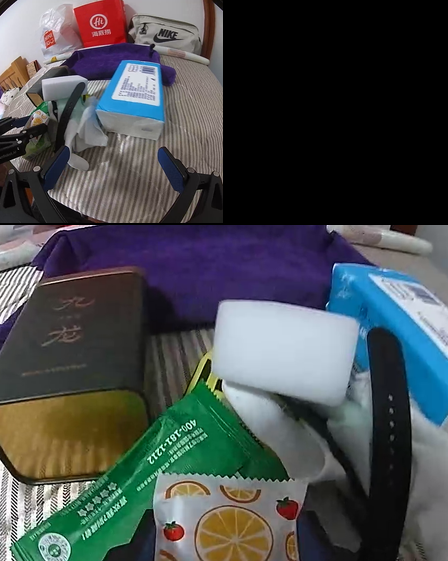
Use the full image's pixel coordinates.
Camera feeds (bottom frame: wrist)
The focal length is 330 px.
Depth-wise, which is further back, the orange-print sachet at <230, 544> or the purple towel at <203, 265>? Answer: The purple towel is more distant.
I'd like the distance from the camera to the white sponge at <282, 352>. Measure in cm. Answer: I'd estimate 10.7 centimeters.
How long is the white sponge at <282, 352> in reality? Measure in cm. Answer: Somewhere around 4.9 centimeters.
